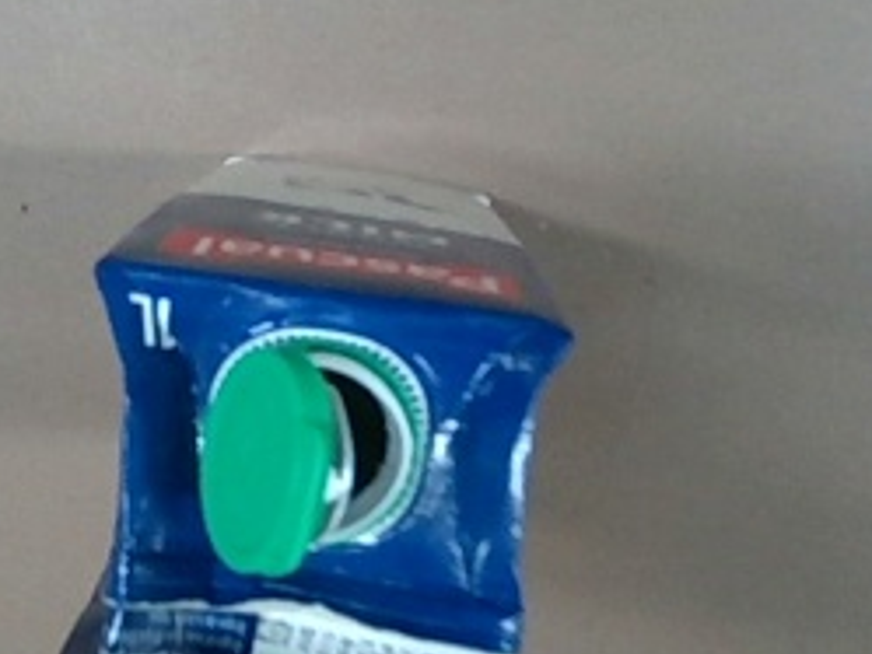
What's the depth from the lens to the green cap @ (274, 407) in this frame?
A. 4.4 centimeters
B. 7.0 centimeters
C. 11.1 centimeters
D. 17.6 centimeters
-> D.
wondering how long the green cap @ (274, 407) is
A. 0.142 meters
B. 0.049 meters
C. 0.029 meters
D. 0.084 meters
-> C.
